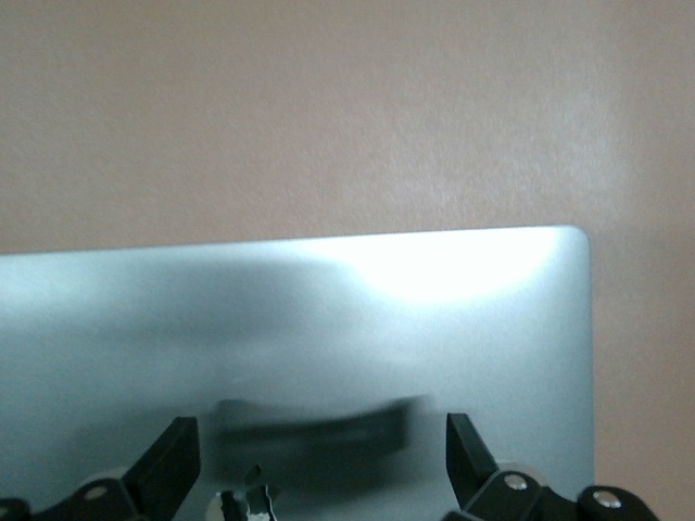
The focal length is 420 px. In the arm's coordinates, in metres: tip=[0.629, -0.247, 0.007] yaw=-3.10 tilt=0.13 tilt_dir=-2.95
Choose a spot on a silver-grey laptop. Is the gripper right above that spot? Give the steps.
Silver-grey laptop: at (319, 357)
Where the gripper would land: (323, 417)
Error right in the picture ~ -0.001 m
Error up in the picture ~ 0.024 m
Picture right, in the arm's axes = (cos(yaw), sin(yaw)) = (cos(-3.10), sin(-3.10)) = (-0.999, -0.042)
Picture up, in the arm's axes = (-sin(yaw), cos(yaw)) = (0.042, -0.999)
Move = error right * picture right + error up * picture up = -0.001 * (-0.999, -0.042) + 0.024 * (0.042, -0.999) = (0.002, -0.024) m
New position = tip + move = (0.629, -0.247) + (0.002, -0.024) = (0.631, -0.271) m
Length of the move = sqrt(0.002**2 + (-0.024)**2) = 0.024 m
Lined up (within 0.02 m)? 0.024 >= 0.02, so no
